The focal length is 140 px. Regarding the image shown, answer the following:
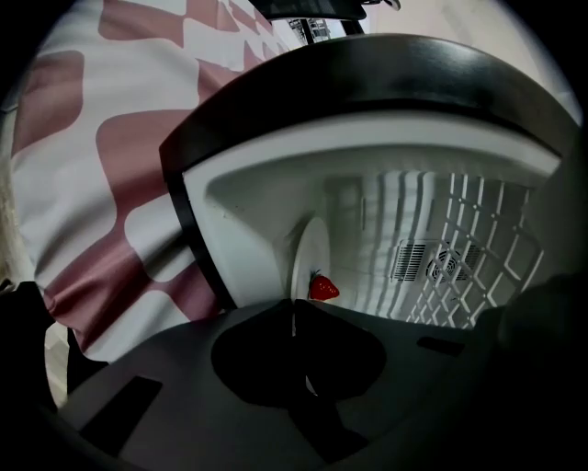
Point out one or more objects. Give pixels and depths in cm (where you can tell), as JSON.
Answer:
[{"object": "small white plate", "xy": [311, 253]}, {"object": "fridge", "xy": [386, 212], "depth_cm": 20.1}, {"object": "red strawberry", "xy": [322, 290], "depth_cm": 14.8}, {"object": "vent", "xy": [432, 262]}]

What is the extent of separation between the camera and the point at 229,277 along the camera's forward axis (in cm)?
7.1

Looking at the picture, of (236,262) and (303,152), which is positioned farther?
(236,262)

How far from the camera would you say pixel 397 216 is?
196 mm

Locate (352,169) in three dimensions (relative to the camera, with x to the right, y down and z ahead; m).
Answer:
(0.091, -0.099, 0.193)

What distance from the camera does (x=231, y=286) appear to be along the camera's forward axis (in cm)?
7.4

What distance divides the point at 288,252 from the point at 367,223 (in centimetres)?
16.4

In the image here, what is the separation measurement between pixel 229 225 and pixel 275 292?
74 millimetres

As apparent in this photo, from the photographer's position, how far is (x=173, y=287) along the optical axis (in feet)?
0.248

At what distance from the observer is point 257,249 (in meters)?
0.085

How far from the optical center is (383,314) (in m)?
0.283

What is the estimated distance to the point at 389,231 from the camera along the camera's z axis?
8.31 inches

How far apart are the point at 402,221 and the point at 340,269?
0.505 ft

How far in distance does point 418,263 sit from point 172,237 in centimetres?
35.0

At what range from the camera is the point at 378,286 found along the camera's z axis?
0.858ft

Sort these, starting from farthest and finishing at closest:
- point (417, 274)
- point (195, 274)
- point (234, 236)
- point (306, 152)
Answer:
1. point (417, 274)
2. point (195, 274)
3. point (234, 236)
4. point (306, 152)

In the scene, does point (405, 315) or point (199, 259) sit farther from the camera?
point (405, 315)

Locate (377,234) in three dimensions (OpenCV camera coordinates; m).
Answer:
(0.147, 0.000, 0.222)
